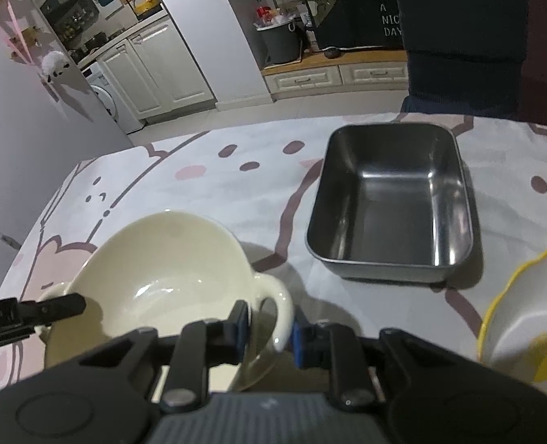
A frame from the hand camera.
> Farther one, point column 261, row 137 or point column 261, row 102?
point column 261, row 102
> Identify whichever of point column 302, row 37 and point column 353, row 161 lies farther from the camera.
point column 302, row 37
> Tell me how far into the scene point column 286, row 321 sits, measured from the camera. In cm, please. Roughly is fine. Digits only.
12
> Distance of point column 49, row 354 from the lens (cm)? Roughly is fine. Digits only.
15
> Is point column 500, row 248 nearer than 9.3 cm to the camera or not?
No.
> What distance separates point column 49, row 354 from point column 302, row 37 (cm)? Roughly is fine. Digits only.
203
